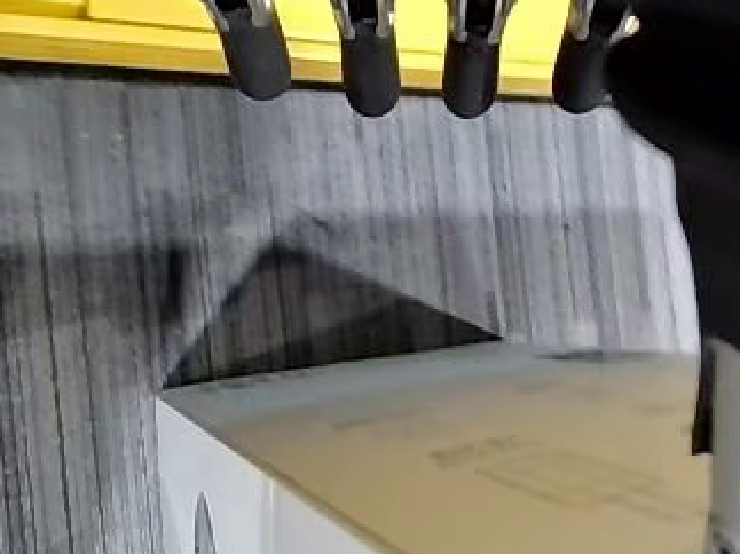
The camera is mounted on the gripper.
> Depth of point (521, 525) from the viewer (m)? Tell me briefly.
Looks like 0.208 m.
> Compute the depth of point (56, 465) in camera coordinates. Give it in m. Answer in a sentence.
It's roughly 0.548 m from the lens.
> Could you estimate how far point (583, 255) is from the camera (m)? Tell me briefly.
0.740 m, roughly.
> Which has the larger distance to the camera, point (88, 442) or point (303, 500)? Answer in a sentence.
Point (88, 442) is farther.
